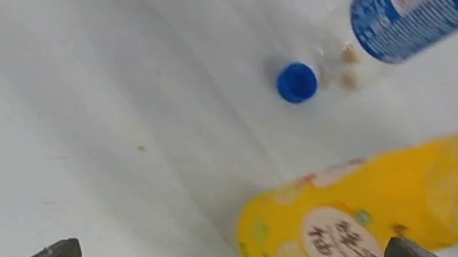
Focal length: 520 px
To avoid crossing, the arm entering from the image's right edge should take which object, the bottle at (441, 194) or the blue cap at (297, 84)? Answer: the bottle
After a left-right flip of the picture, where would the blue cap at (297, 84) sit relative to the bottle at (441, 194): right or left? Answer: right
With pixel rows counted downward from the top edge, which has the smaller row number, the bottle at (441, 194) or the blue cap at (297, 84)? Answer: the blue cap
